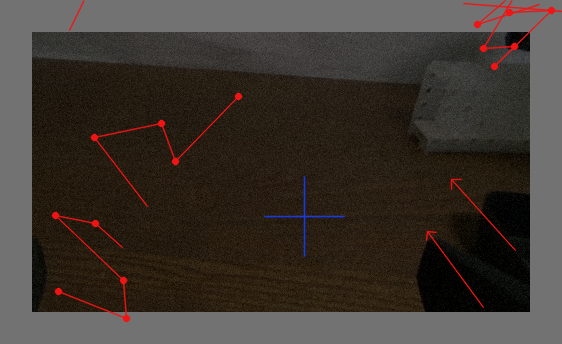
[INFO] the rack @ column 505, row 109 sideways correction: right: 28.6cm
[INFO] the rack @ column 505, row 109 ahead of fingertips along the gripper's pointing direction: 33.1cm
